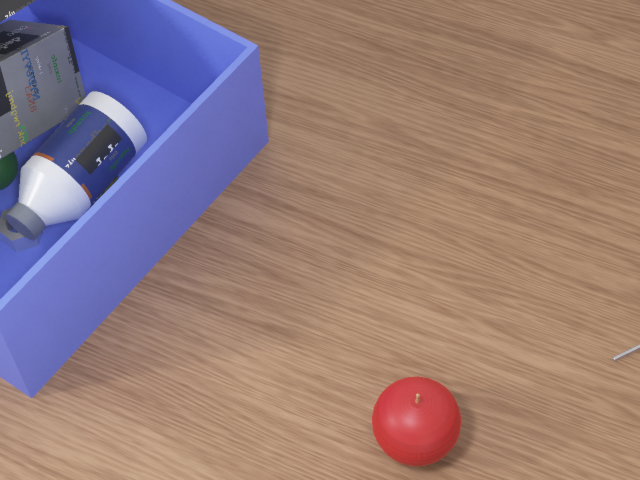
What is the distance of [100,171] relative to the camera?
41.53 inches

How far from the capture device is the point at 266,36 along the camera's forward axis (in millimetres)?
1210

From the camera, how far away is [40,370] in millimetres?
1000

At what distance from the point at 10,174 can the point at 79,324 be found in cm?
16.1

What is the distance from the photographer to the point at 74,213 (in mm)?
1053

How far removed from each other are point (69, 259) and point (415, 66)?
387 mm

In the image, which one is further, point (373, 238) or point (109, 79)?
point (109, 79)

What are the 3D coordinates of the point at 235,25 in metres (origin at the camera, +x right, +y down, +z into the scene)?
(-0.077, -0.197, 1.220)

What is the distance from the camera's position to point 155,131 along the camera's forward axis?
114.9cm

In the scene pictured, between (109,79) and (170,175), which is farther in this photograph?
(109,79)

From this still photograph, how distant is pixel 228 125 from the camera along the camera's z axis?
41.92 inches

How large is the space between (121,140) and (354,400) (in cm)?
28.0

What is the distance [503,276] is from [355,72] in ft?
0.81

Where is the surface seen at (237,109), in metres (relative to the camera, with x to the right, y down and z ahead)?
(-0.066, -0.104, 1.065)

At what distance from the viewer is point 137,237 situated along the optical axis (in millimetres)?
1027

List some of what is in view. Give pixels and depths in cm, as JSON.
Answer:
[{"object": "bottle", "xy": [76, 164], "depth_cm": 104.3}]

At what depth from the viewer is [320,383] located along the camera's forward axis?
3.305ft

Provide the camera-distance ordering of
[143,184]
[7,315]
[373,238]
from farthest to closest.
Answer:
[373,238] → [143,184] → [7,315]
